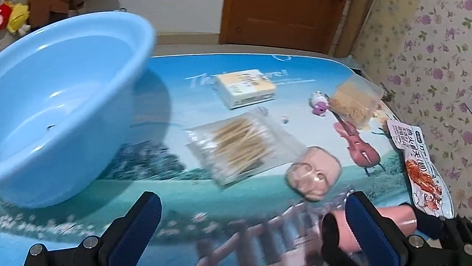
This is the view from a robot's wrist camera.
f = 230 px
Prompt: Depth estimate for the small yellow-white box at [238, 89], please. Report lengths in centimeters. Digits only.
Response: 25.4

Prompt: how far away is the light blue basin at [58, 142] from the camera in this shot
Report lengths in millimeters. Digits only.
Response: 79

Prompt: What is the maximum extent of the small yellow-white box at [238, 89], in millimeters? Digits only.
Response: 66

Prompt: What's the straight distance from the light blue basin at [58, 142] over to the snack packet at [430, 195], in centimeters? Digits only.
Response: 32.9

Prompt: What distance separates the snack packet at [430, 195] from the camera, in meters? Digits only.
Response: 0.194

